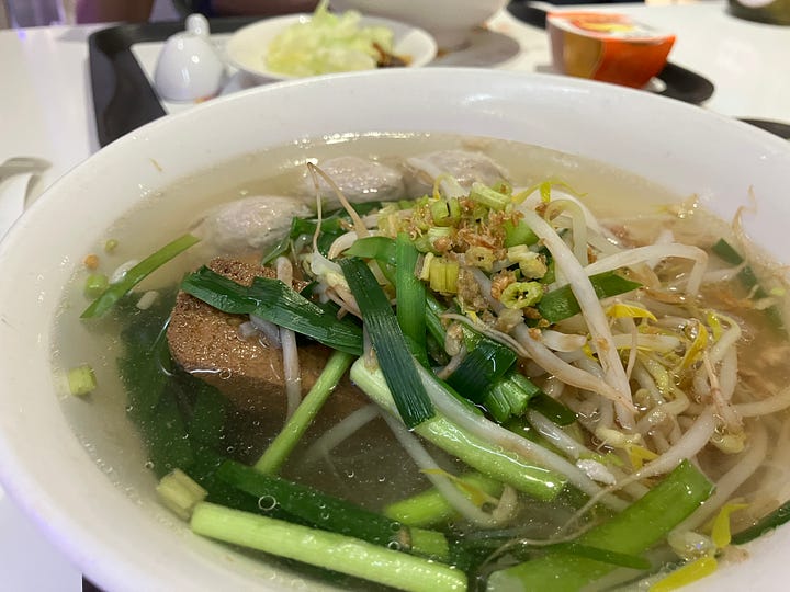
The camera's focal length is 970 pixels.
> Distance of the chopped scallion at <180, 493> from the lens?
0.297 m
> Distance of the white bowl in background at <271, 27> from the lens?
0.572 m
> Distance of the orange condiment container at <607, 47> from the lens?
0.516 m
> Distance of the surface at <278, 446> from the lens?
0.321 m
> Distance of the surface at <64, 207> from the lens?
0.348 m
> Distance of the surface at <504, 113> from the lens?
0.447 m
